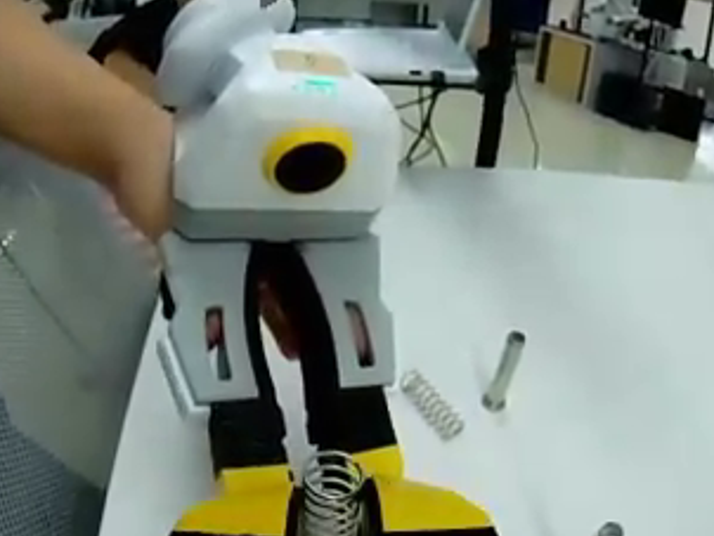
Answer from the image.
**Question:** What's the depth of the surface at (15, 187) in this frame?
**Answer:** About 26.5 centimetres.

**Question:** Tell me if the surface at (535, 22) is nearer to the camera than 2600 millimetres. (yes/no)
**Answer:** no

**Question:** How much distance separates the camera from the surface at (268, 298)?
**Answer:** Depth: 20.4 centimetres.

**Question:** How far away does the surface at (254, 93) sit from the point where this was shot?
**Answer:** It's 13.2 centimetres away.

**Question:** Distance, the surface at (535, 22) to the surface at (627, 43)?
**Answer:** About 141.2 centimetres, straight-line.

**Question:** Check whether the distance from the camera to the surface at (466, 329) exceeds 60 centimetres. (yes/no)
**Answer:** no

